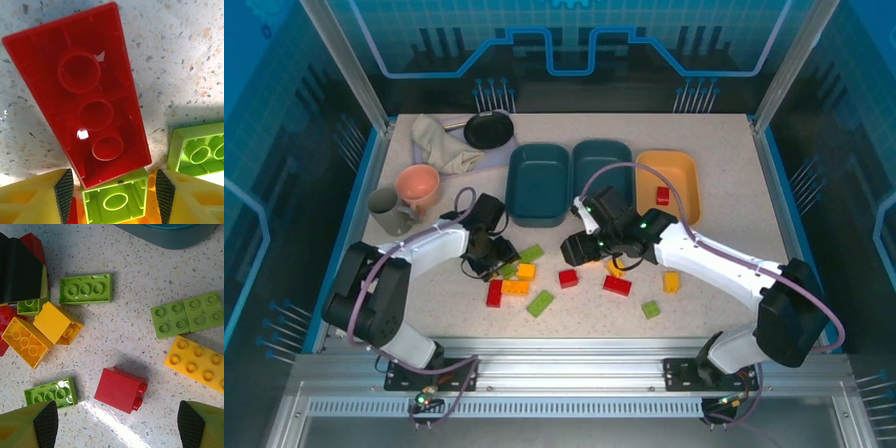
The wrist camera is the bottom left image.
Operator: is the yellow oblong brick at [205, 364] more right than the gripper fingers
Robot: yes
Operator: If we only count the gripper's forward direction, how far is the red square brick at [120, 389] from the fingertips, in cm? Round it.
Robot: 8 cm
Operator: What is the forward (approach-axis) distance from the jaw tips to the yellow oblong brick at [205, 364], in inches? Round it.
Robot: 3 in
